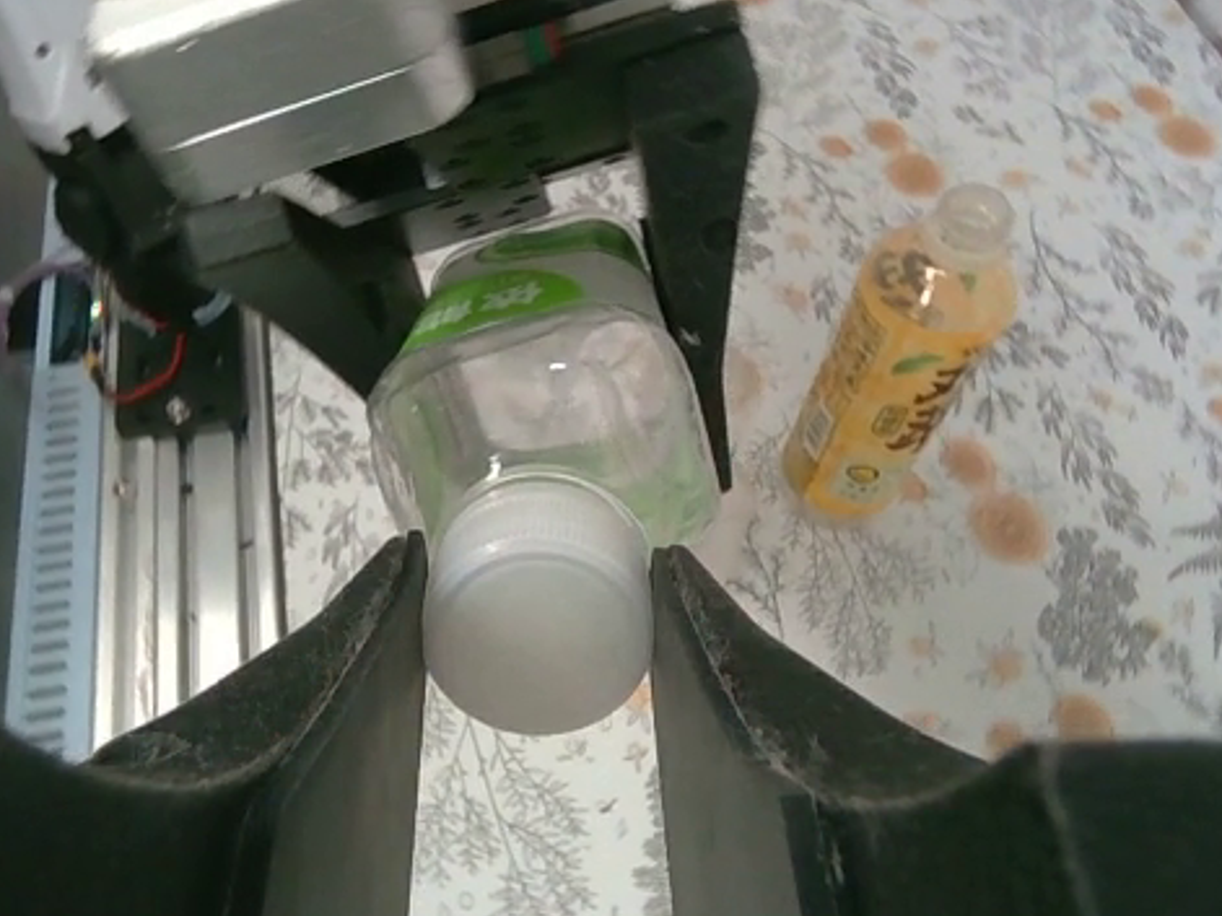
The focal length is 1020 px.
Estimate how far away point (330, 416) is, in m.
0.57
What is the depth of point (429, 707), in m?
0.49
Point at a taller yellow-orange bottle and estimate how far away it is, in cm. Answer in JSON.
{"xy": [901, 359], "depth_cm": 41.1}
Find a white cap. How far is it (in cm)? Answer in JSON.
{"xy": [540, 631], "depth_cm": 13.6}
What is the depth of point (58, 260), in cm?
62.6
